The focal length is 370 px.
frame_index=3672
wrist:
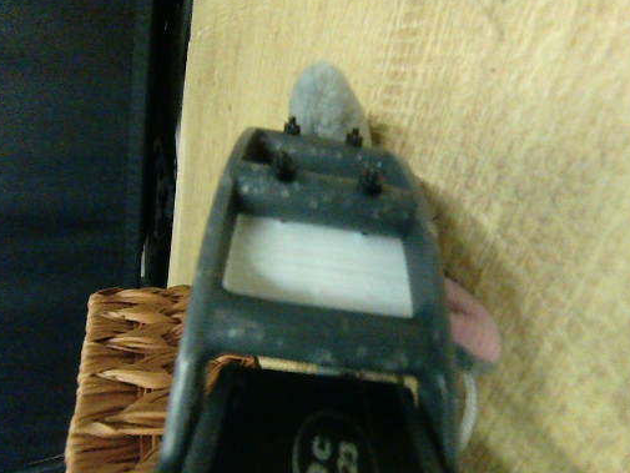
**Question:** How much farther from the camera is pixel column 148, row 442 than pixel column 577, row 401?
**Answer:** 7.4 cm.

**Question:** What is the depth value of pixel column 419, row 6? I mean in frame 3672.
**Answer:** 9.0 cm.

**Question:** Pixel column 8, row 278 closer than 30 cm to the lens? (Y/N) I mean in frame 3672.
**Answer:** N.

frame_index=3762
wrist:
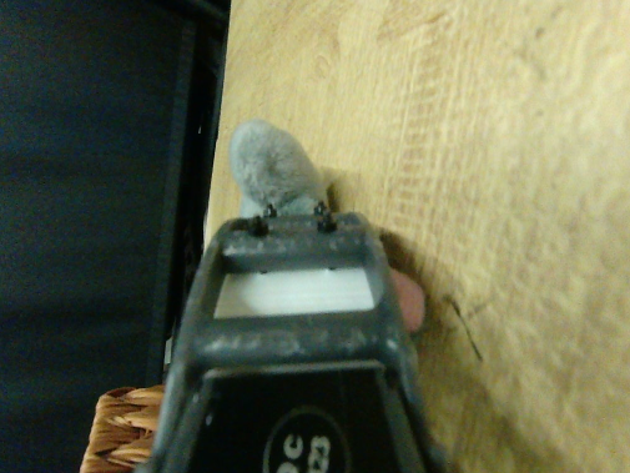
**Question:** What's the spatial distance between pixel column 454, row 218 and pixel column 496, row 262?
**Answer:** 1.3 cm.

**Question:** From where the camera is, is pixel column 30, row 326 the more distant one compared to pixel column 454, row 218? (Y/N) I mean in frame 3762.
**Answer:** Y.

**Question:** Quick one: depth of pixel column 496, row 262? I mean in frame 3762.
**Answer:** 6.5 cm.

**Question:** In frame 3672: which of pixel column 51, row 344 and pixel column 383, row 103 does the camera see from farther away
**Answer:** Pixel column 51, row 344.

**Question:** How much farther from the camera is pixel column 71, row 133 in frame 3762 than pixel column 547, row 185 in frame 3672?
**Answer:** 37.4 cm.

